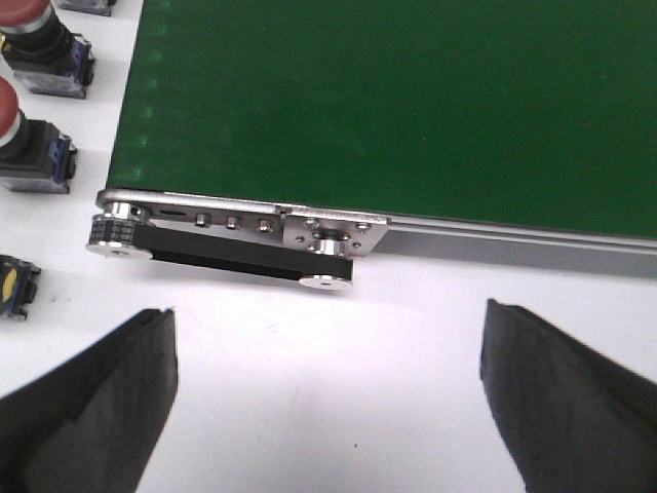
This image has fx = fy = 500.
The horizontal and vertical correction to target the red button at x=7, y=95 is 5.6 inches left and 1.8 inches up.
